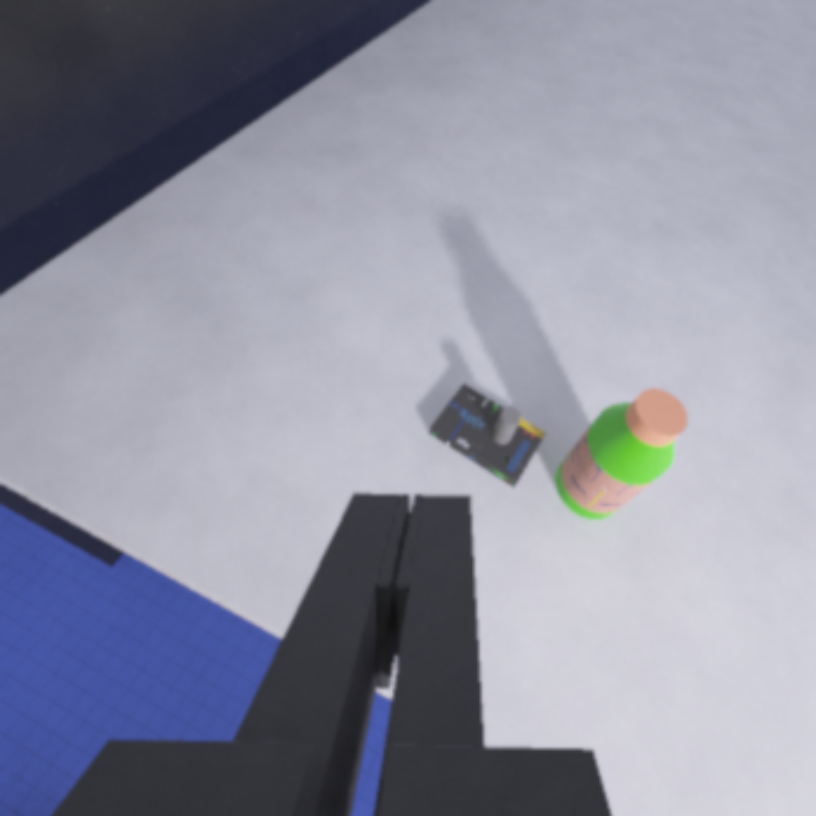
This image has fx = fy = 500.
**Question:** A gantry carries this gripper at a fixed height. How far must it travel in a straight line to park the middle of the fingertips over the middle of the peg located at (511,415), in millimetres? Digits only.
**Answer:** 150

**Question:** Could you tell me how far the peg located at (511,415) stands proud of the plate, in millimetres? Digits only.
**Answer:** 31

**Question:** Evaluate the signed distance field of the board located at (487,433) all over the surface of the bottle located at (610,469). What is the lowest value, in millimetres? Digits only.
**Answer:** 20

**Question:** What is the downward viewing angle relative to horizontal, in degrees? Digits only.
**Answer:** 60

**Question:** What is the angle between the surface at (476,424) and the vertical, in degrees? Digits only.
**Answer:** 90

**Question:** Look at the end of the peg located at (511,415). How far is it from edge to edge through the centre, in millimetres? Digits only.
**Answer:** 14

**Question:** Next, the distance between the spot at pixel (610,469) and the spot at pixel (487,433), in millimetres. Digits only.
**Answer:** 99

